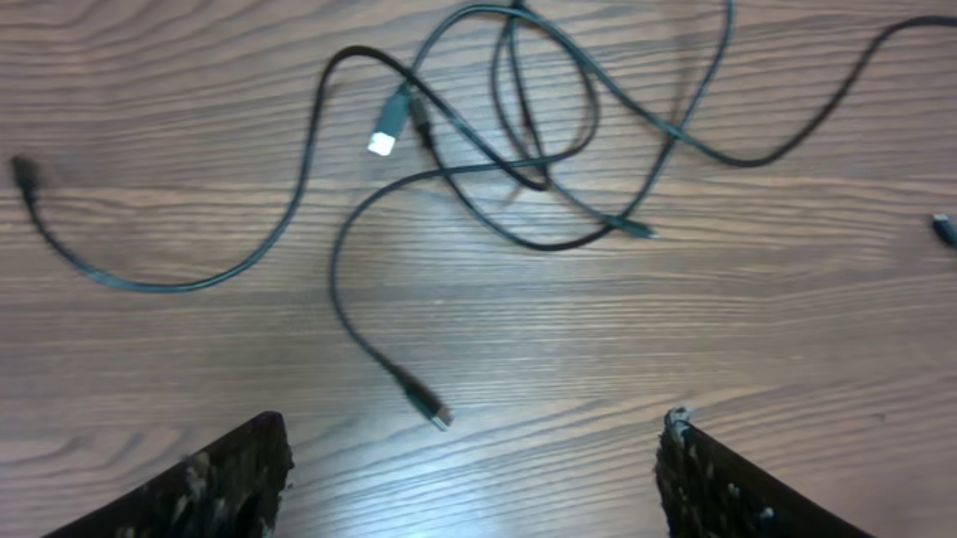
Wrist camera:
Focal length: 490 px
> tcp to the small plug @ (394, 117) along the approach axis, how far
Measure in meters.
0.258 meters.
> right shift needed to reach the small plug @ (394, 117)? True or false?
False.
